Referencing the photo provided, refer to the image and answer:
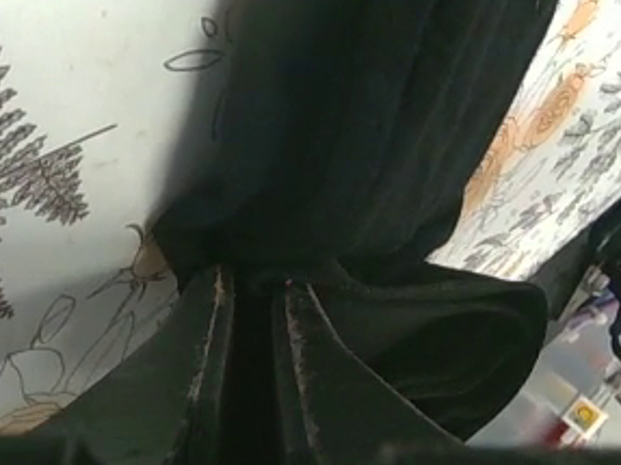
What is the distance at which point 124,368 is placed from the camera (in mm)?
97

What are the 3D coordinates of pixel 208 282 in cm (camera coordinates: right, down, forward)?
(-1.6, 0.8, 13.4)

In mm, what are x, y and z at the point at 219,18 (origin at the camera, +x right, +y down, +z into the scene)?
(-13, -31, 122)

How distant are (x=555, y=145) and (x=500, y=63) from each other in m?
0.140

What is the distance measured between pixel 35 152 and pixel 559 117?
0.197 m

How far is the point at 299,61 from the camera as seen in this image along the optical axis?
0.130 metres

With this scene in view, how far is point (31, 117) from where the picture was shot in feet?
0.351

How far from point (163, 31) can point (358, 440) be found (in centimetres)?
6.5

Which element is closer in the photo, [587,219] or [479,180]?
[479,180]

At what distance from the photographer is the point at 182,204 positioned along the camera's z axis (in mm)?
143

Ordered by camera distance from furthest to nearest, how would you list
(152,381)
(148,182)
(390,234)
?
1. (390,234)
2. (148,182)
3. (152,381)

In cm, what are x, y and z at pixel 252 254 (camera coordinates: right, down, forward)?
(-1.0, 0.4, 14.5)

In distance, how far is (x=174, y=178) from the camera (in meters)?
0.139

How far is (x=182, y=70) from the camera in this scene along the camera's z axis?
0.406 ft

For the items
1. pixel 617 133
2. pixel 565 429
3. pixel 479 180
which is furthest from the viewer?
pixel 565 429

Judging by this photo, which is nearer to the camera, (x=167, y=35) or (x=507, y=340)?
(x=167, y=35)

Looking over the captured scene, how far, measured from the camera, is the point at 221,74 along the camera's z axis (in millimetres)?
131

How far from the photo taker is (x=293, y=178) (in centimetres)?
13.9

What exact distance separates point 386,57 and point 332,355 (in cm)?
4.8

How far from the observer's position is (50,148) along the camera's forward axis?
0.113m

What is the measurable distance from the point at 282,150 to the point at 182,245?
2.4cm

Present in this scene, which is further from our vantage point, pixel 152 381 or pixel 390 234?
pixel 390 234
